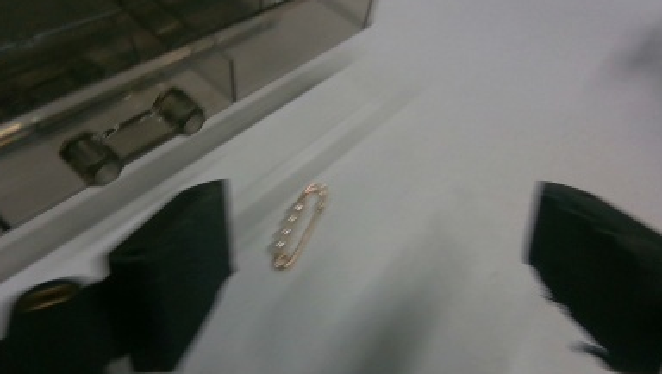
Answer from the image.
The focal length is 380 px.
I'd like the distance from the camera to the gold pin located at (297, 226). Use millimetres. It's roughly 144 mm from the lens.
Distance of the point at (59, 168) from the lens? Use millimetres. Depth: 94 mm.
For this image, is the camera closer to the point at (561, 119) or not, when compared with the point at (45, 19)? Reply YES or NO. NO
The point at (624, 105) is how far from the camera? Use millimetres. Looks like 213 mm.
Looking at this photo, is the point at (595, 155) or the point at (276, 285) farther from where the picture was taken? The point at (595, 155) is farther.
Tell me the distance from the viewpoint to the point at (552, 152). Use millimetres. Around 183 mm.
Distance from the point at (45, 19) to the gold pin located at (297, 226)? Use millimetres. About 111 mm.
